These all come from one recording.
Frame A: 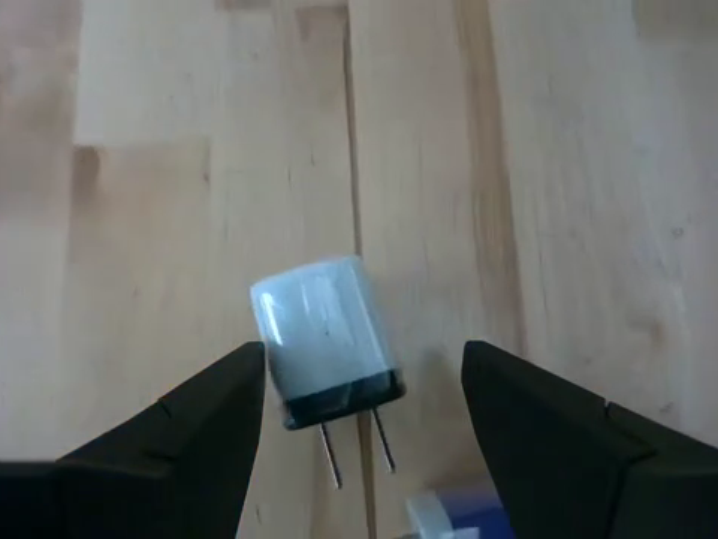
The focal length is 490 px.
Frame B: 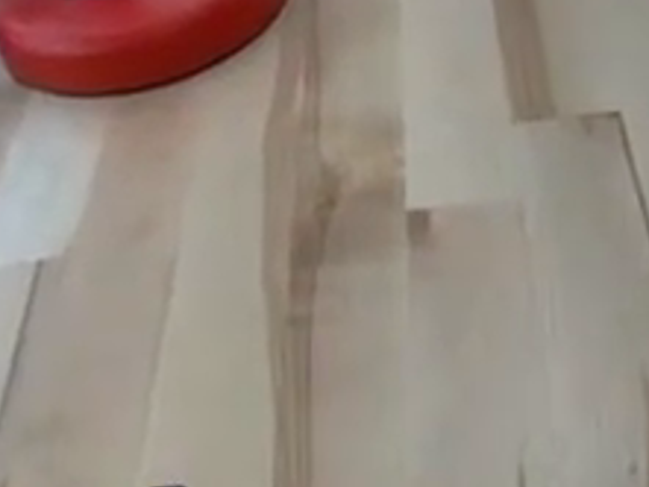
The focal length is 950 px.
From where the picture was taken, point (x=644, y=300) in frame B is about 30.8 centimetres away.
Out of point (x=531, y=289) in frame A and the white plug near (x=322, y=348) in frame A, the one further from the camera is point (x=531, y=289) in frame A.
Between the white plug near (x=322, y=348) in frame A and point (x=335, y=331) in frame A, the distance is 0.4 centimetres.
